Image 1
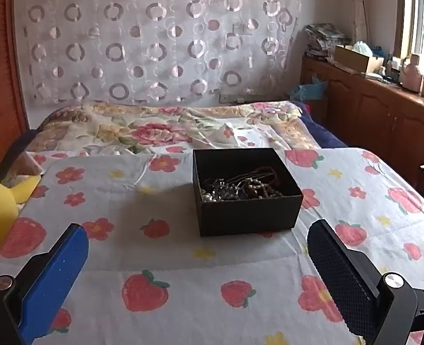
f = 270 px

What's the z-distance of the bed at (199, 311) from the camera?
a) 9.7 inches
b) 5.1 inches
a
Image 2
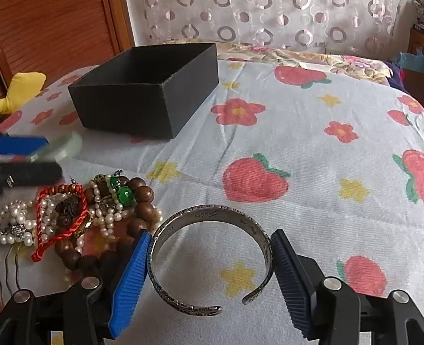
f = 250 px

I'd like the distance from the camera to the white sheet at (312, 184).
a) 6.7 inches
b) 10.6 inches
a
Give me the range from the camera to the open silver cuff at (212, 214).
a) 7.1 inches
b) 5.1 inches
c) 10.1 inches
b
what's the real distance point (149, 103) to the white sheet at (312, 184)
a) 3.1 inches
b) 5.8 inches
b
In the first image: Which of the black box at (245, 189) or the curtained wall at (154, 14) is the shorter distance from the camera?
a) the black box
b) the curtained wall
a
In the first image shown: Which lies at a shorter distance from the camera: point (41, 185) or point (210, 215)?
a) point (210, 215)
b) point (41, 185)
a
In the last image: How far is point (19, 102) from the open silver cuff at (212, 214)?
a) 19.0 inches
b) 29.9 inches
b
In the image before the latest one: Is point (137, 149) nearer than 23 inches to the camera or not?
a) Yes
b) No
b
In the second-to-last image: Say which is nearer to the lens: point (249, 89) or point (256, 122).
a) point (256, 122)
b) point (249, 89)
a
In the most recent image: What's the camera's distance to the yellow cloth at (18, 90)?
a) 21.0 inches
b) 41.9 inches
a
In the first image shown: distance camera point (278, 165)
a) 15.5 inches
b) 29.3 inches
a
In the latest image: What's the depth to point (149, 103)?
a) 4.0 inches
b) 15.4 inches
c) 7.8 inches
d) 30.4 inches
c
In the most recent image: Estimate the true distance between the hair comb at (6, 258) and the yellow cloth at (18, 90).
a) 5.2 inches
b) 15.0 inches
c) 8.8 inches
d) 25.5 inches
d
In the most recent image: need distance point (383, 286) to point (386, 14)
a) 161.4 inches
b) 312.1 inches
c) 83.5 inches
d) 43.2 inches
c
